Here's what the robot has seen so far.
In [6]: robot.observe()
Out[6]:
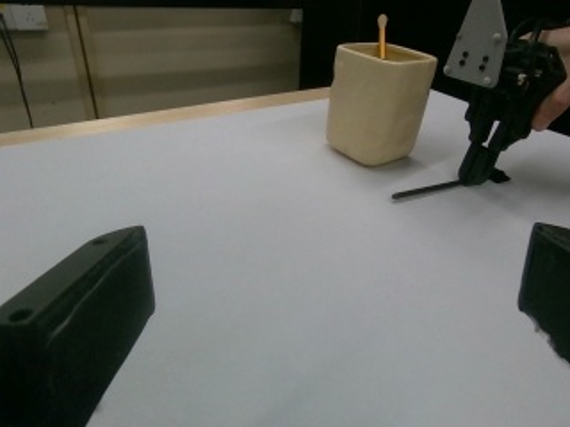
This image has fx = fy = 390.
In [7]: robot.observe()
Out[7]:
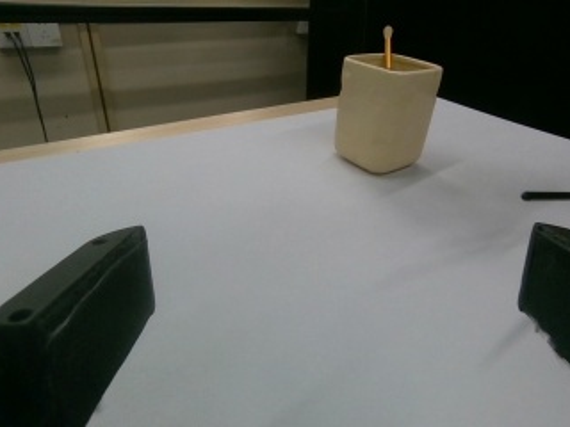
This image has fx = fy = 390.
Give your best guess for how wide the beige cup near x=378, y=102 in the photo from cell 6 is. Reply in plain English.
The width across the beige cup near x=378, y=102 in the photo from cell 6 works out to 9.6 cm.
